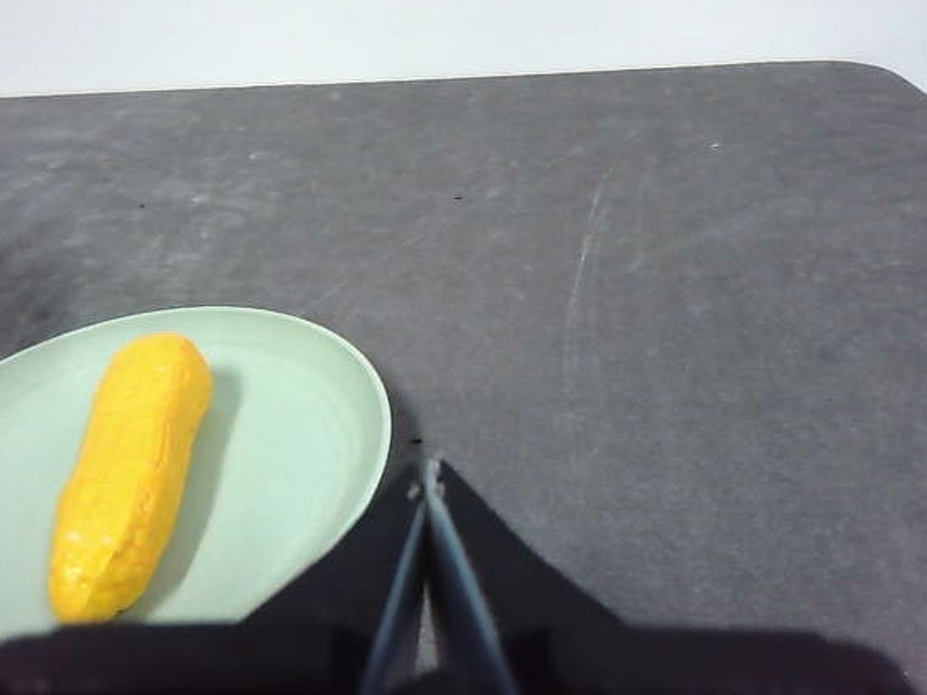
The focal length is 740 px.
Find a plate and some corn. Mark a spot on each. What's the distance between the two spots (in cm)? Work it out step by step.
Plate: pixel (298, 420), depth ≈ 32.0 cm
Corn: pixel (130, 470), depth ≈ 25.5 cm
Difference across the image ≈ 4.7 cm
Depth difference = 32.0 - 25.5 = 6.5 cm
Straight-line distance = √(difference across the image² + depth difference²) = √(4.7² + 6.5²) = 8.0 cm
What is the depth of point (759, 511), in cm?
26.9
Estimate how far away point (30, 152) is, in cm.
64.8
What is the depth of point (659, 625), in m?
0.23
